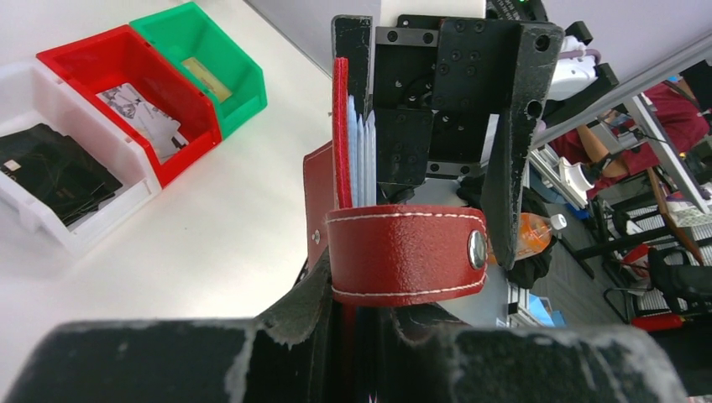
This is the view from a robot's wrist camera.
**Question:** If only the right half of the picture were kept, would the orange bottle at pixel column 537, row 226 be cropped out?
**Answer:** no

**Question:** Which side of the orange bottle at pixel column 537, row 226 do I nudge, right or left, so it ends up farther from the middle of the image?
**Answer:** left

